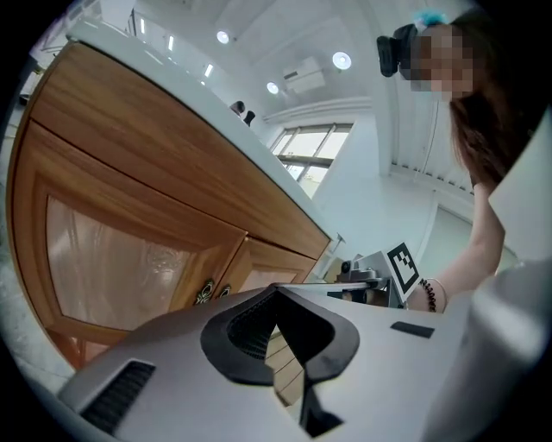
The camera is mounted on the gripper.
How far does the camera sit from pixel 191,239? [metres] Use a full sentence.

The distance from the camera to pixel 191,239 is 0.124 m.

Give the depth of pixel 333,180 relative to the camera. [metres] Use a full sentence.

The distance between the lens and pixel 333,180 is 2.720 m.

Is pixel 290,216 or pixel 170,274 the nearer one? Use a full sentence.

Out of pixel 290,216 and pixel 170,274, closest to the camera is pixel 170,274.

Is the camera closer to pixel 378,133 than to pixel 286,258?

no

Is distance camera to pixel 287,241 smaller than 0.4 m?

yes

